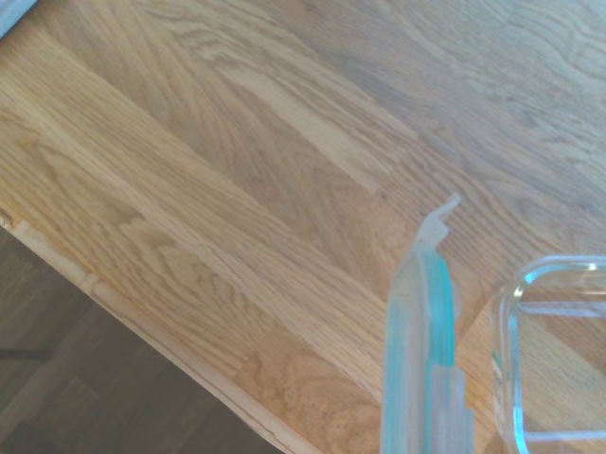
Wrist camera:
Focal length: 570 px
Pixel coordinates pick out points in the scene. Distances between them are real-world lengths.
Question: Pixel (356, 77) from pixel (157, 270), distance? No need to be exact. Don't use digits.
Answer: Eighteen centimetres

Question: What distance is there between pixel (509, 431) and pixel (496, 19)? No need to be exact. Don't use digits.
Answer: Twenty-seven centimetres

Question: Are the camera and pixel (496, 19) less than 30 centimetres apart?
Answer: No

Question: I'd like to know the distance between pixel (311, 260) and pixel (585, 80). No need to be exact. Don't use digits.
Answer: Twenty-three centimetres

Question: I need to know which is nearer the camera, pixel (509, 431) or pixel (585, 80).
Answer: Pixel (509, 431)

